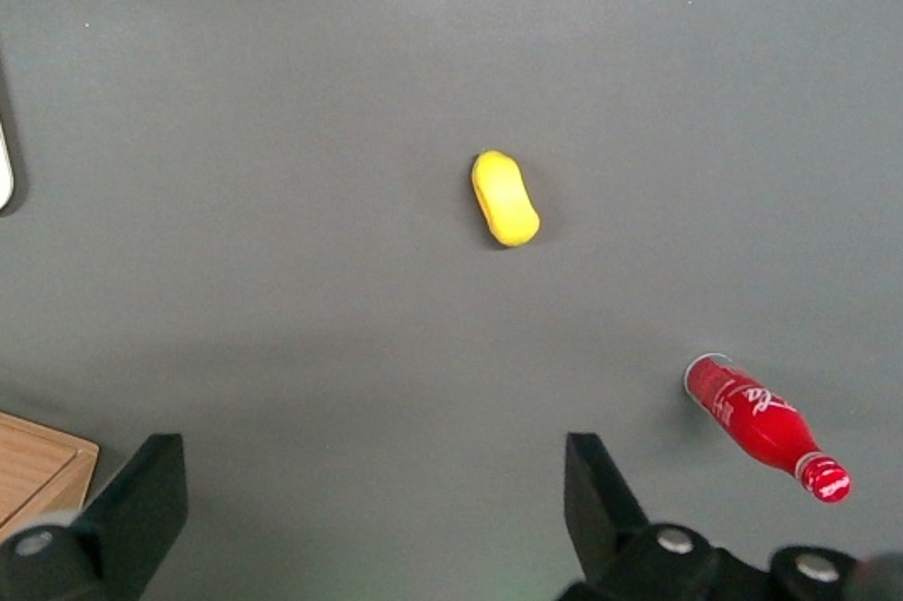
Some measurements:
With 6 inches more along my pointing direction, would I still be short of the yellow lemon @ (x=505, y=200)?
Yes
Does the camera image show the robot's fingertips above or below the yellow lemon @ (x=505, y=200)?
Below
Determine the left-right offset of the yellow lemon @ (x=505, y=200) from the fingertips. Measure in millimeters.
89 millimeters right
